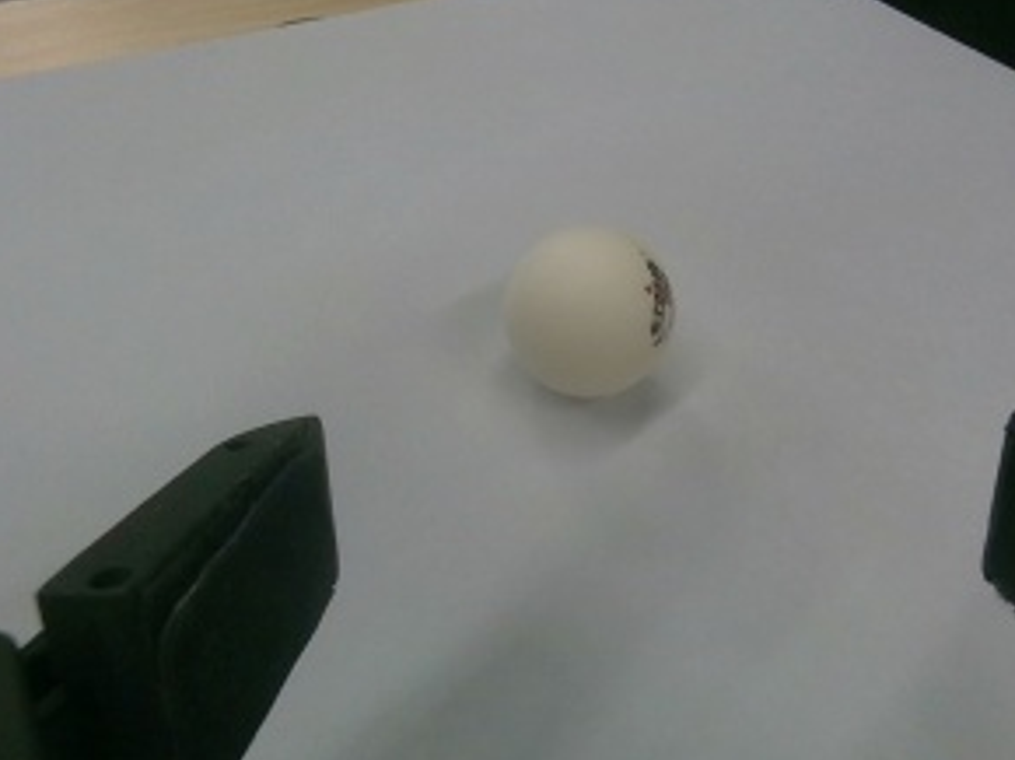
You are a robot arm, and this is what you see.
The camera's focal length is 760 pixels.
Q: What's the distance from my viewpoint to the ball? A rough figure will do. Answer in a sentence.
A: It's 6 in away.
Q: is the ball over 3 in wide
True or false?
A: False
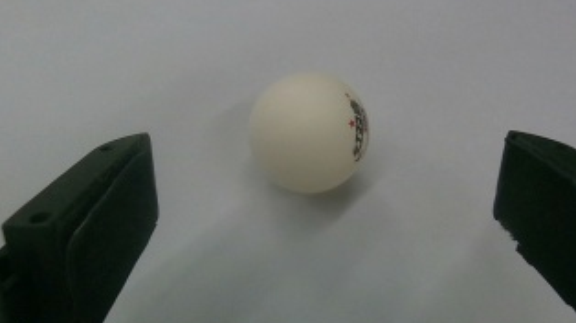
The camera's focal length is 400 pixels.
Q: What's the distance from my viewpoint to the ping-pong ball? A rough figure will do. Answer in a sentence.
A: It's 5 in away.
Q: is the ping-pong ball over 2 in wide
True or false?
A: False
